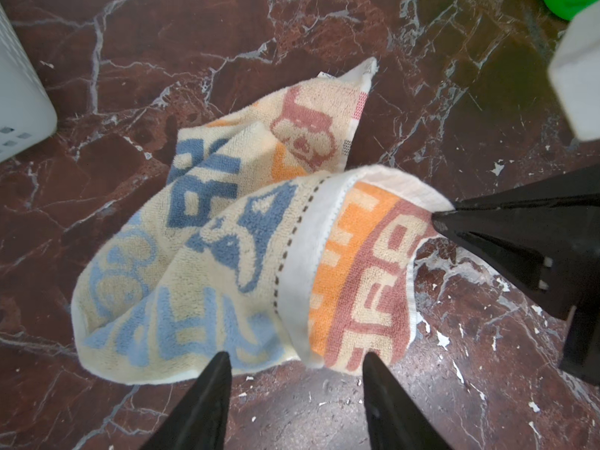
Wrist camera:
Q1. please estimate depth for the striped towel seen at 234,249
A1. 5.3 inches

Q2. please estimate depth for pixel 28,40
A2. 8.1 inches

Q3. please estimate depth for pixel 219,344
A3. 5.5 inches

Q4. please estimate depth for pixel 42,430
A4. 6.8 inches

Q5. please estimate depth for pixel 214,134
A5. 7.0 inches

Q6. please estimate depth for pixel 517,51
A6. 9.2 inches

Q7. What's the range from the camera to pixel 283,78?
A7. 8.5 inches

